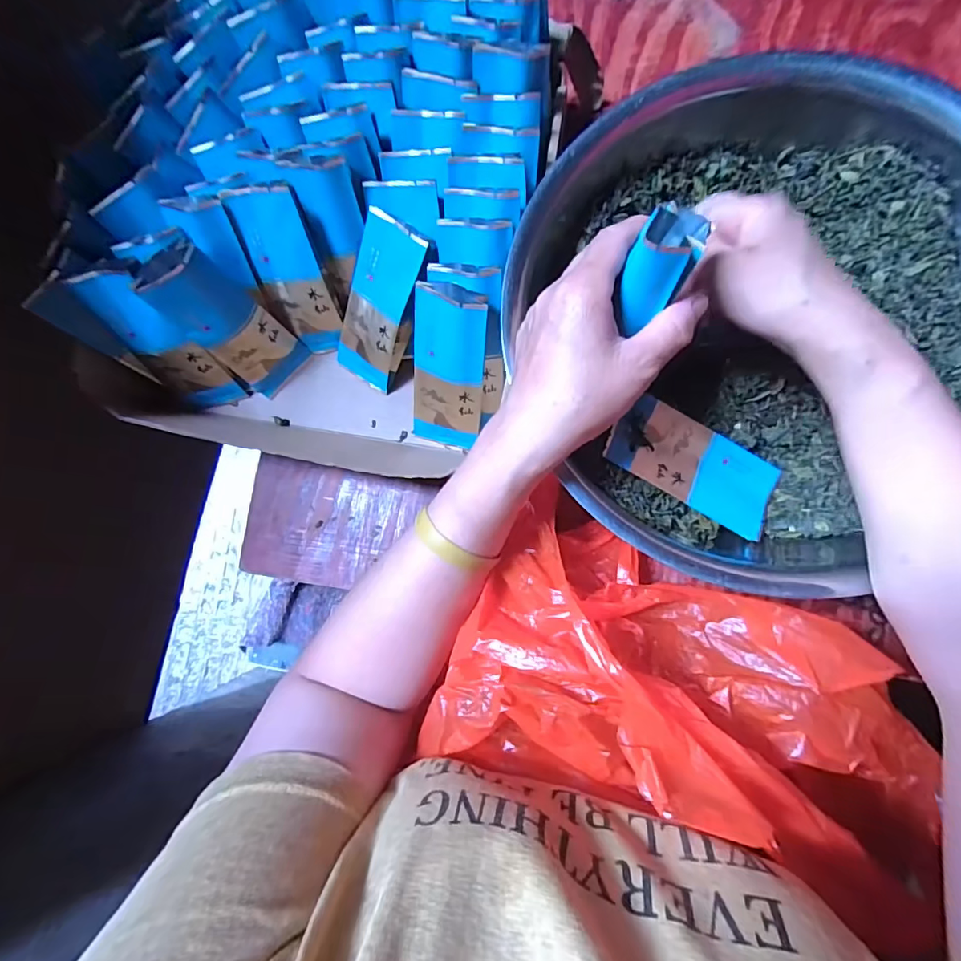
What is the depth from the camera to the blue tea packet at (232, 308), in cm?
37.2
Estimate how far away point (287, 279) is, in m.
0.37
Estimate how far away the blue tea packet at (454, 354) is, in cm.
36.0
